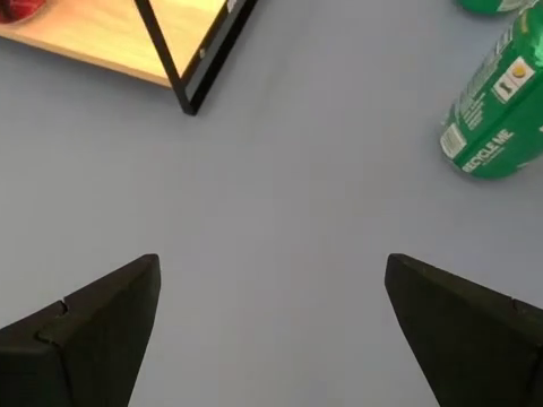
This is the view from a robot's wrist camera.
As far as I can tell, the green can at (508,102) is 21 centimetres from the camera.
As far as I can tell, the point at (8,233) is 28 centimetres from the camera.
As far as I can tell, the point at (171,309) is 26 centimetres from the camera.
As far as I can tell, the point at (304,150) is 30 centimetres from the camera.
